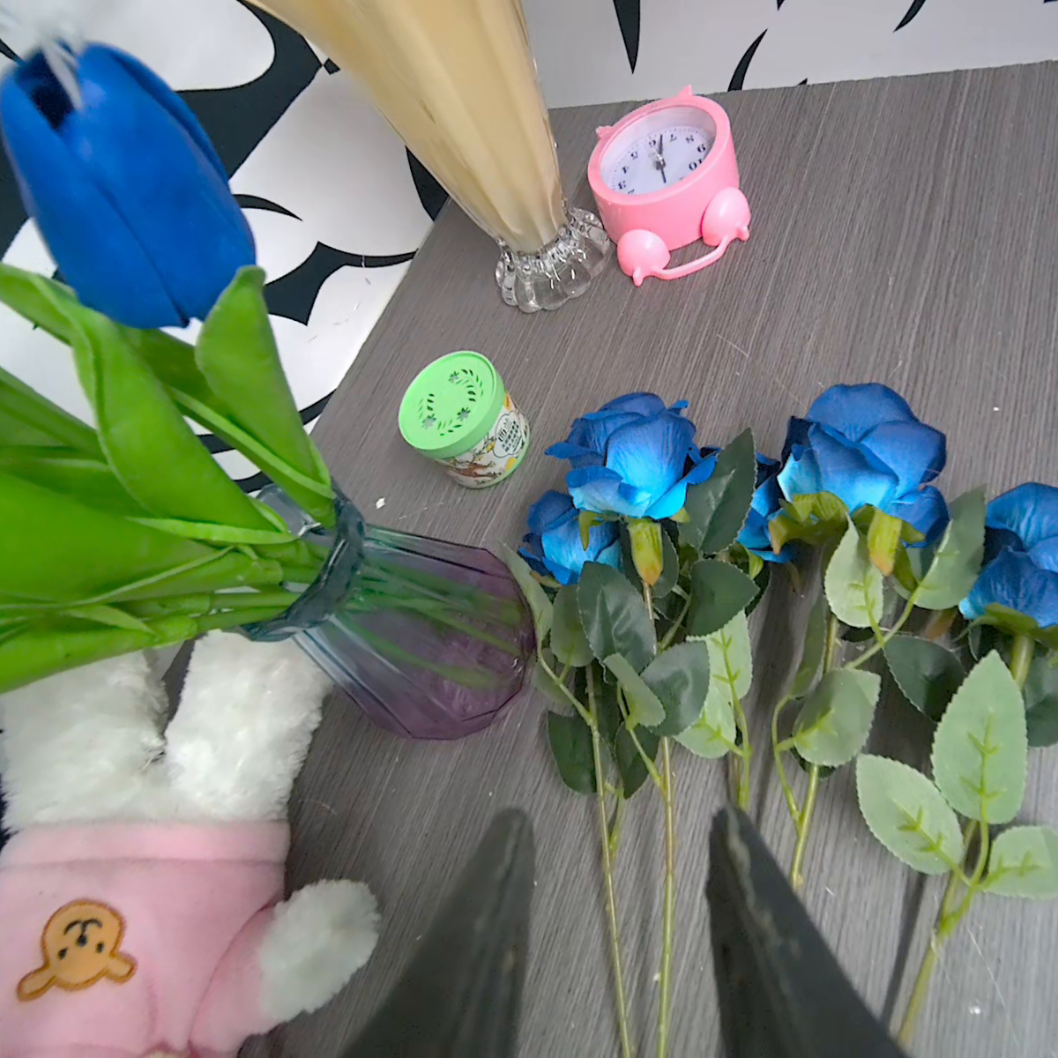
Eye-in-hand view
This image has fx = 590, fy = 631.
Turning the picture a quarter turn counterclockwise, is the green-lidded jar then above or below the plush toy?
Above.

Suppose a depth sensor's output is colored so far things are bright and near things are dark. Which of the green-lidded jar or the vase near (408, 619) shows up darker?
The vase.

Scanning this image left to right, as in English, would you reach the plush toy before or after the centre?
Before.

